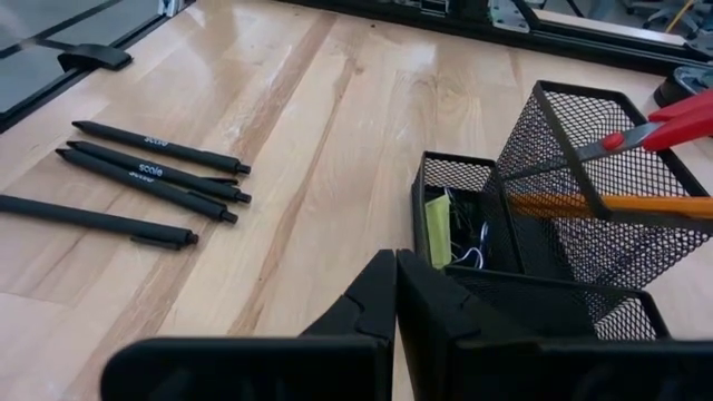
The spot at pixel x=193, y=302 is 0.0in above the table.
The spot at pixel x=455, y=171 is 0.9in above the table.
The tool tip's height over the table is 3.9in.
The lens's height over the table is 7.5in.
